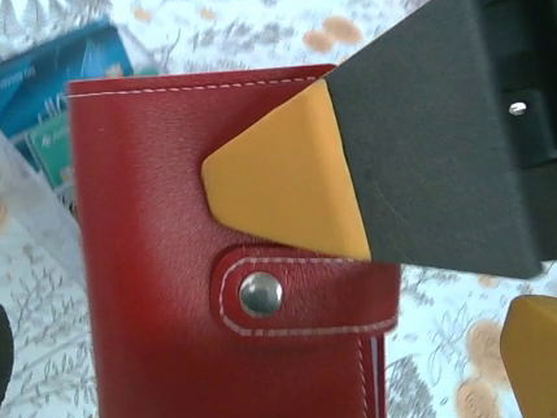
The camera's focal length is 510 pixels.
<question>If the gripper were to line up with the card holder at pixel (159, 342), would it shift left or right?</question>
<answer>left</answer>
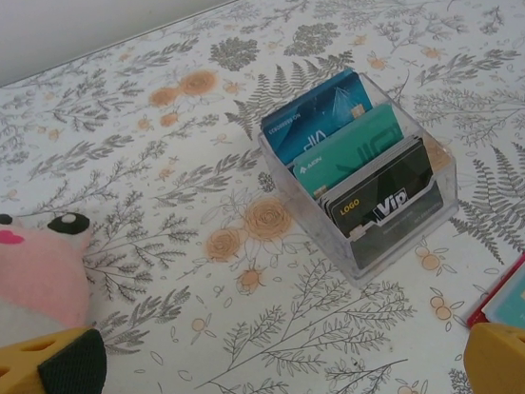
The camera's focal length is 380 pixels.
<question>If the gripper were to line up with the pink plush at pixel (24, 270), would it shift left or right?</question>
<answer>left</answer>
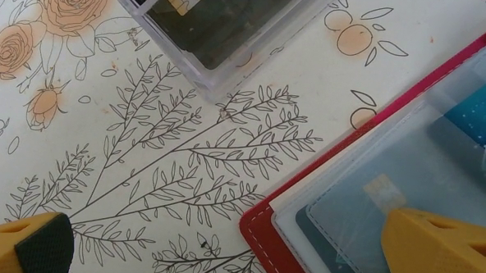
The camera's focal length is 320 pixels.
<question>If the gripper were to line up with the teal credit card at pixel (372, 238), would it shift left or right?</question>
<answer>right</answer>
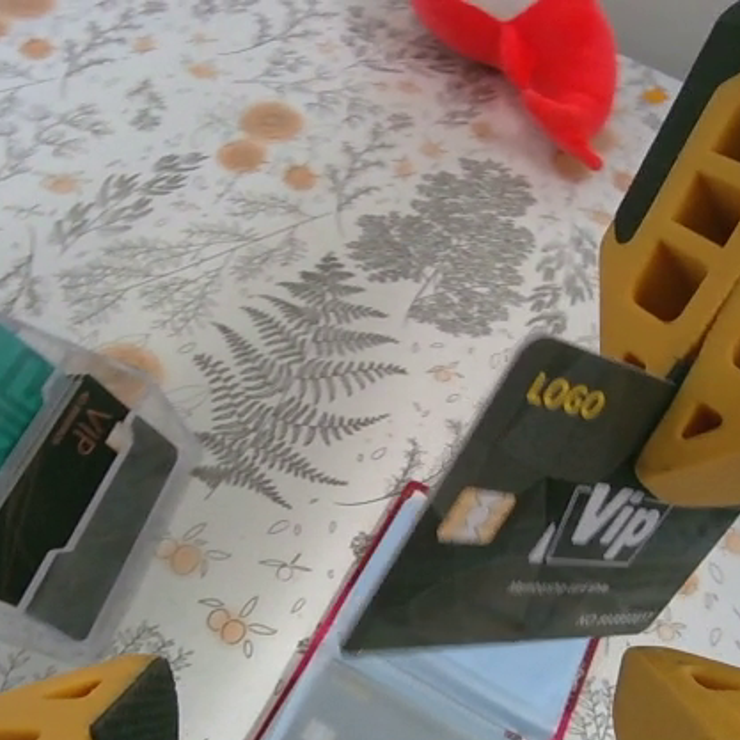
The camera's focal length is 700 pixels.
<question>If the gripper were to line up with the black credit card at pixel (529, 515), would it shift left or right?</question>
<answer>right</answer>
